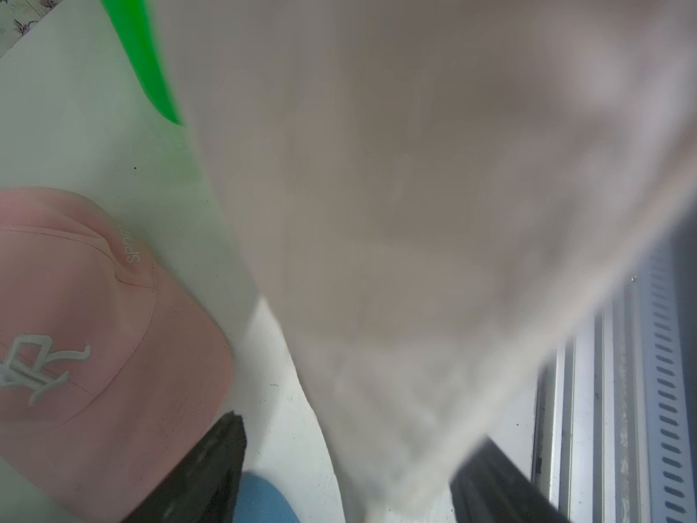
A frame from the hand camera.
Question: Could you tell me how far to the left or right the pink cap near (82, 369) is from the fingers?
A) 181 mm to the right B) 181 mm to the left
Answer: B

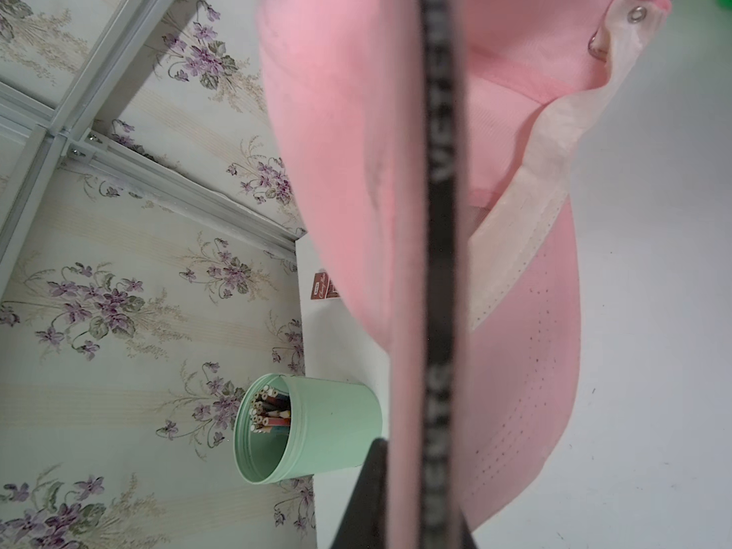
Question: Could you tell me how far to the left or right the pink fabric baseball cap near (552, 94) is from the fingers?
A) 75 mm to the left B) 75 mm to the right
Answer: B

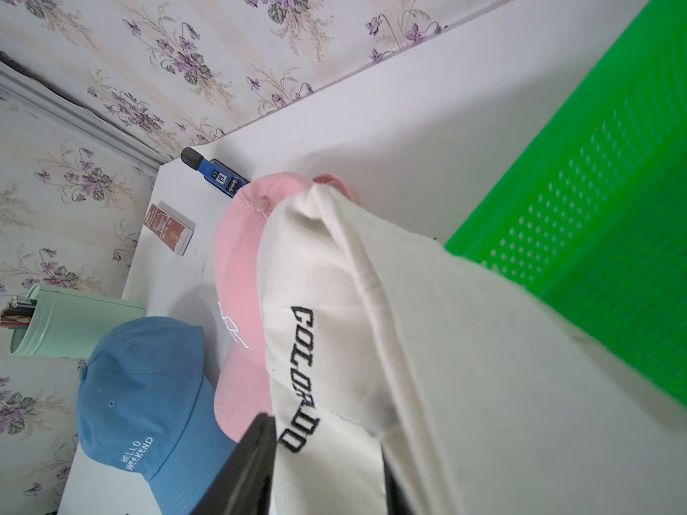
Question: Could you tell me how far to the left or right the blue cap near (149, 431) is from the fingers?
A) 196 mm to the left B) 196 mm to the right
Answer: A

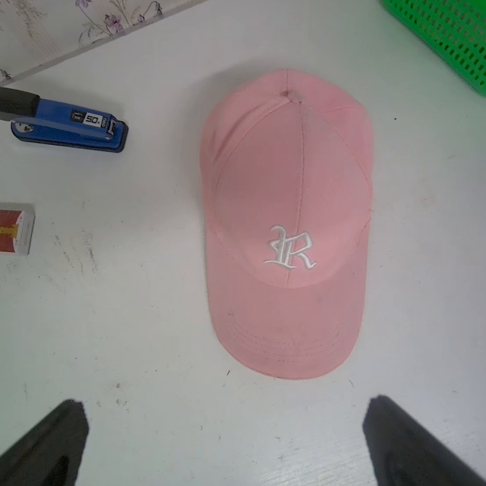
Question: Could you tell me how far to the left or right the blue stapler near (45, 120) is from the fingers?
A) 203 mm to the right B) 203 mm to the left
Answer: B

